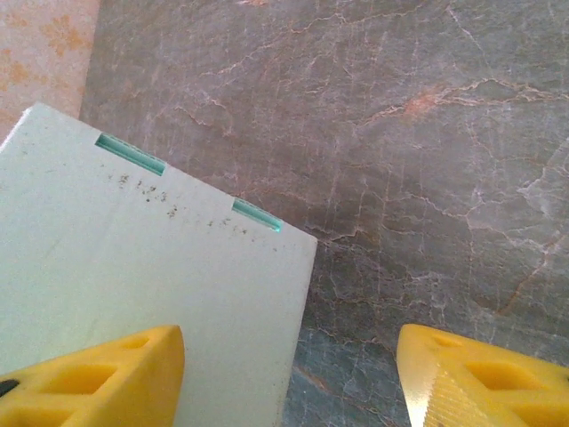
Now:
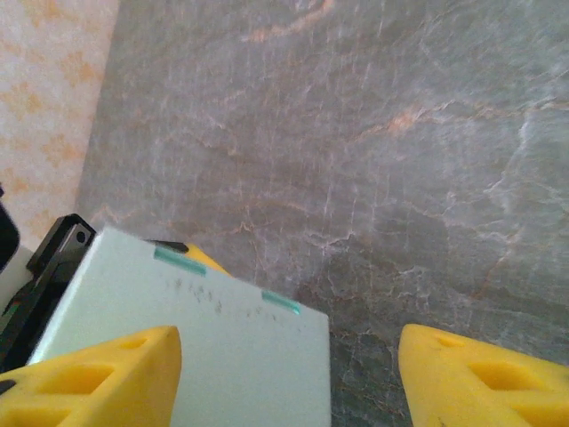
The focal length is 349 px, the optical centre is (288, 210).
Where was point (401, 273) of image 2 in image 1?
[414, 279]
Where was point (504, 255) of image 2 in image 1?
[539, 267]
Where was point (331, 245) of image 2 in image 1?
[334, 242]
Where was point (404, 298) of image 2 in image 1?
[416, 307]
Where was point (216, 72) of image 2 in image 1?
[210, 40]
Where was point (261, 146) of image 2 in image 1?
[259, 126]
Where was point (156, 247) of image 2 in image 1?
moved
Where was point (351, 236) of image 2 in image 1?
[358, 233]
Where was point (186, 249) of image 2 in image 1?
moved
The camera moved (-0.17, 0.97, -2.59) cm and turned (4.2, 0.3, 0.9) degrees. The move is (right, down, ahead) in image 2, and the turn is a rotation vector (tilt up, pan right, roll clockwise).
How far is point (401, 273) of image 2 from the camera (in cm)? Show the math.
Match in image 1: (414, 279)
Lens distortion: small
Corrected for the turn = (414, 279) rotated by (-4.2, -0.3, -0.9) degrees = (415, 304)
Disparity in y = 304 - 273 = 31 px
Pixels from centre = 304 - 210 = 94 px
Depth = (focal length * move down - pixels from centre * move ahead) / disparity = (349 * 0.97 - 94 * (-2.59)) / 31 = (338.53 - (-243.46)) / 31 = 581.99 / 31 = 18.8 cm
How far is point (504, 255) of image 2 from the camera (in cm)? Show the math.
Match in image 1: (539, 267)
Lens distortion: small
Corrected for the turn = (539, 267) rotated by (-4.2, -0.3, -0.9) degrees = (541, 289)
Disparity in x = 541 - 504 = 37 px
Pixels from centre = 541 - 288 = 253 px
Depth = (focal length * move right - pixels from centre * move ahead) / disparity = (349 * (-0.17) - 253 * (-2.59)) / 37 = (-59.33 - (-655.27)) / 37 = 595.94 / 37 = 16.1 cm
